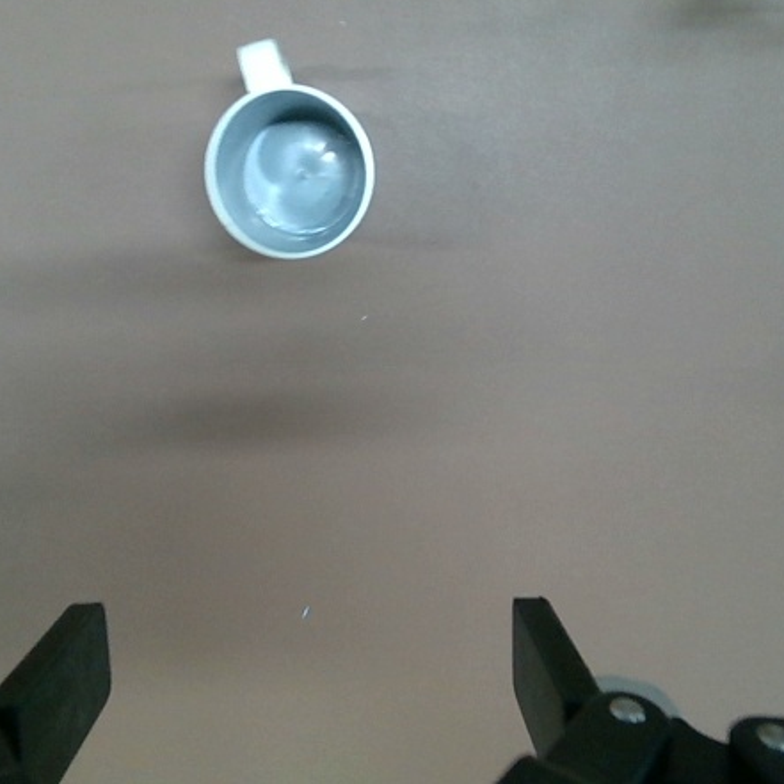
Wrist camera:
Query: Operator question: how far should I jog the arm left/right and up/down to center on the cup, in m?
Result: left by 0.029 m, then up by 0.152 m
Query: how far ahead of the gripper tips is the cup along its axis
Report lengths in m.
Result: 0.282 m
